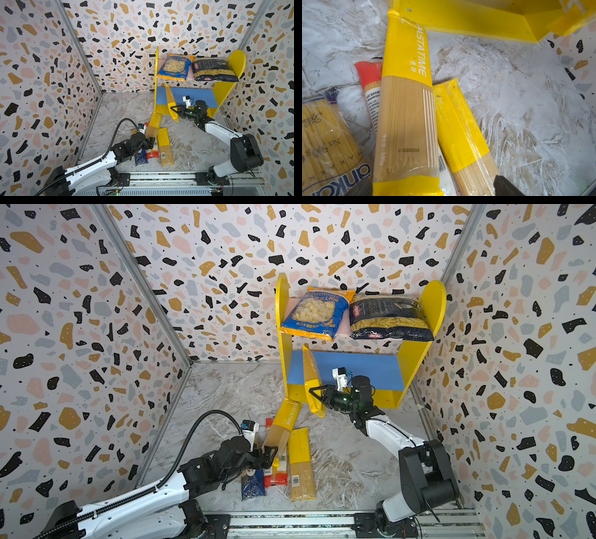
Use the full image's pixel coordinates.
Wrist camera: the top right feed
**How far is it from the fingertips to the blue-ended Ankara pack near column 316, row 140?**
about 0.150 m

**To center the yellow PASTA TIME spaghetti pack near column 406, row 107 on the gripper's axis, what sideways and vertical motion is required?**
left 0.036 m / up 0.006 m

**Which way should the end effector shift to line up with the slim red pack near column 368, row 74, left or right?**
left

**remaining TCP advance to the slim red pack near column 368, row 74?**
about 0.152 m

